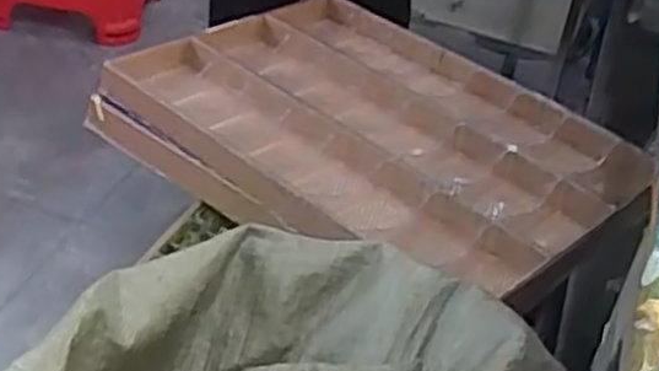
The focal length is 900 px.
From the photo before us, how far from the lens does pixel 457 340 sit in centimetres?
68.6

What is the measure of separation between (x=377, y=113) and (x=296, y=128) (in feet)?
0.39

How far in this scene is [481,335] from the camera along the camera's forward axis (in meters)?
0.68

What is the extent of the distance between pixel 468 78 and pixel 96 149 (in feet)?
2.38

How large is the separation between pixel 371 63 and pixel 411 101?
122mm

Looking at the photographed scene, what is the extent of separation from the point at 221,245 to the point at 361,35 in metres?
0.77

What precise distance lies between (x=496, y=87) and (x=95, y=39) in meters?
1.09

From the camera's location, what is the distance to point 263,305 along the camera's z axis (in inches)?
29.52

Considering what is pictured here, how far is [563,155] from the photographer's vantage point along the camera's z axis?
1235 millimetres

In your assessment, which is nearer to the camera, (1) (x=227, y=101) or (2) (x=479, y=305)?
(2) (x=479, y=305)

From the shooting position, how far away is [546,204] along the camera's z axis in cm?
113.0

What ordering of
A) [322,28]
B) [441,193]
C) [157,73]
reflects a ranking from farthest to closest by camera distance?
[322,28] > [157,73] > [441,193]

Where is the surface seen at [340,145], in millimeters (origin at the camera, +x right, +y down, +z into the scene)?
(15, -53, 1186)

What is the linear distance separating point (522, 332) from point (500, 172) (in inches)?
21.19

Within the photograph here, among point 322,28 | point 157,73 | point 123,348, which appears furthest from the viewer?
point 322,28

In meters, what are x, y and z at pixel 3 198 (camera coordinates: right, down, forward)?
(-0.587, 0.023, 1.610)

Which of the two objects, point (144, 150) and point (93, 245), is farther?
point (93, 245)

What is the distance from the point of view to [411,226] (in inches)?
43.08

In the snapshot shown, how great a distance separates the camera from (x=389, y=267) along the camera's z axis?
0.75 m

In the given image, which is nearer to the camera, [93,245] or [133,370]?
[133,370]

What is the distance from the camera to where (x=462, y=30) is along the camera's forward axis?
208.0cm

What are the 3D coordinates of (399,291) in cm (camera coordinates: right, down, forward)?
(5.8, 8.7, 73.9)

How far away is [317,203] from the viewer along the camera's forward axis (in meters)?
1.06
